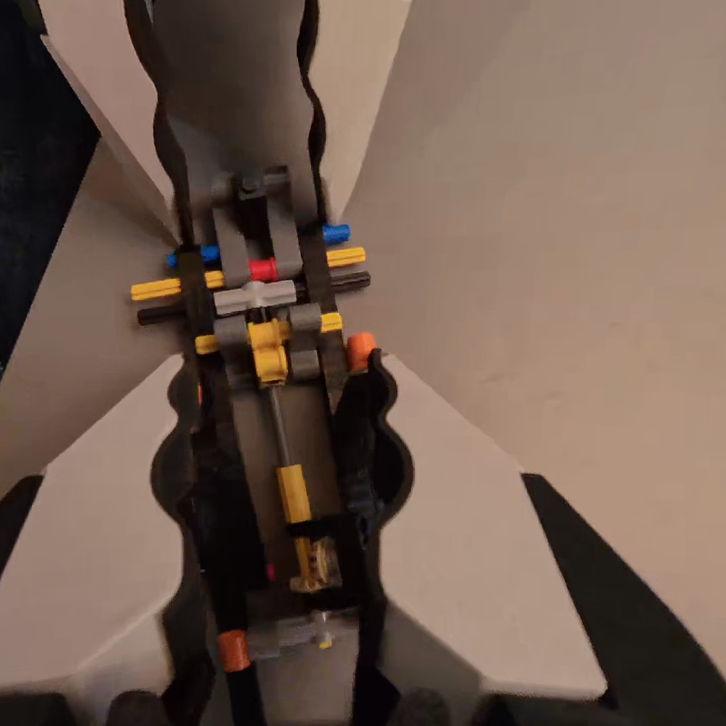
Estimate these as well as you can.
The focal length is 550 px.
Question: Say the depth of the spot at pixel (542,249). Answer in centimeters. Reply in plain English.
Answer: The z-distance from the camera to the spot at pixel (542,249) is 18.6 cm.

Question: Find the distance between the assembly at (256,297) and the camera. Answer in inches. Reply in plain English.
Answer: The range from the camera to the assembly at (256,297) is 6.2 in.

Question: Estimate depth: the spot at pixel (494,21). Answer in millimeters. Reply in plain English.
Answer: The depth of the spot at pixel (494,21) is 202 mm.

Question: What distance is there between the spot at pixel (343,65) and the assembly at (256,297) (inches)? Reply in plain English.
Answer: Measured point to point, the spot at pixel (343,65) and the assembly at (256,297) are 2.4 in apart.

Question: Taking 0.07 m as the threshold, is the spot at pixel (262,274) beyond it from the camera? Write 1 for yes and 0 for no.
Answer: 1

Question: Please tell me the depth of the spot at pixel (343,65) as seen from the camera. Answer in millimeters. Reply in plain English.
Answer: The spot at pixel (343,65) sits 134 mm from the camera.

